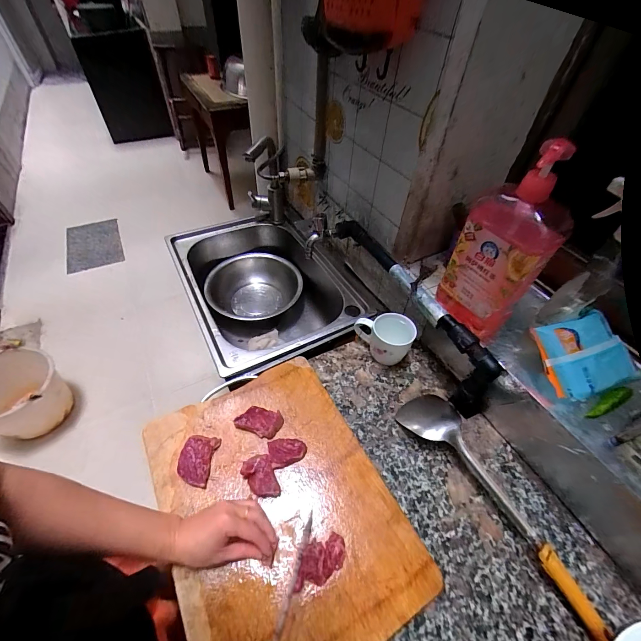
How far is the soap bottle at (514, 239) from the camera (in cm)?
45.2
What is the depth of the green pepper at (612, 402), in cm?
44.4
